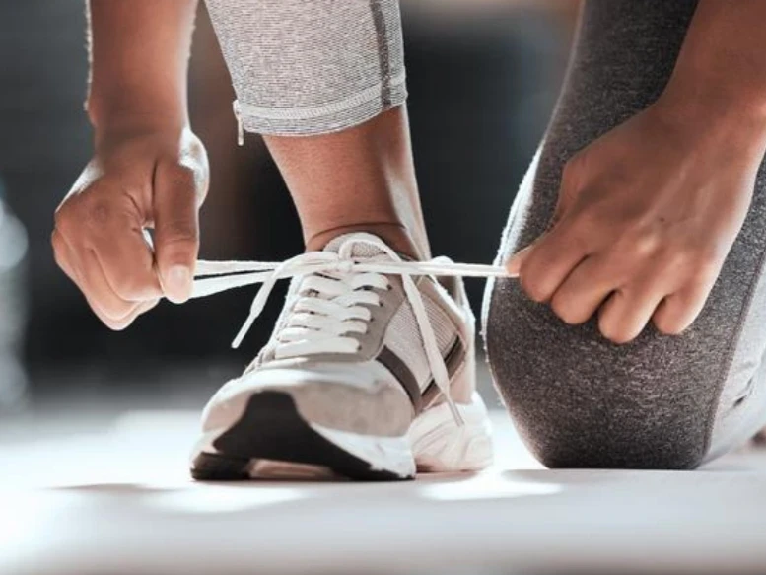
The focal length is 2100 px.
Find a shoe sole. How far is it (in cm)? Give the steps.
Position in the image: (339, 451)
Endpoints: (197, 448), (490, 442)
Apparent span = sqrt((490 - 197)**2 + (448 - 442)**2) = 293 px
True span ~ 15.6 cm
Depth = focal length * true span / apparent span = 2100 * 15.6 / 293 = 111.8 cm
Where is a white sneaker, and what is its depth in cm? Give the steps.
Position in the image: (351, 372)
Endpoints: (203, 428), (472, 327)
Apparent span = sqrt((472 - 203)**2 + (428 - 327)**2) = 287 px
True span ~ 16.0 cm
Depth = focal length * true span / apparent span = 2100 * 16.0 / 287 = 117.1 cm
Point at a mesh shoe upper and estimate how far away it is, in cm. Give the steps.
Position in the image: (359, 346)
Endpoints: (207, 405), (469, 313)
Apparent span = sqrt((469 - 207)**2 + (405 - 313)**2) = 278 px
True span ~ 15.6 cm
Depth = focal length * true span / apparent span = 2100 * 15.6 / 278 = 117.8 cm
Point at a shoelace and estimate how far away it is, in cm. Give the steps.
Position in the image: (336, 315)
Endpoints: (197, 270), (508, 276)
Apparent span = sqrt((508 - 197)**2 + (276 - 270)**2) = 311 px
True span ~ 17.8 cm
Depth = focal length * true span / apparent span = 2100 * 17.8 / 311 = 120.2 cm
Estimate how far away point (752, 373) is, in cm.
131.7
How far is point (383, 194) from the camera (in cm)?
126.1
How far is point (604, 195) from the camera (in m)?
1.13
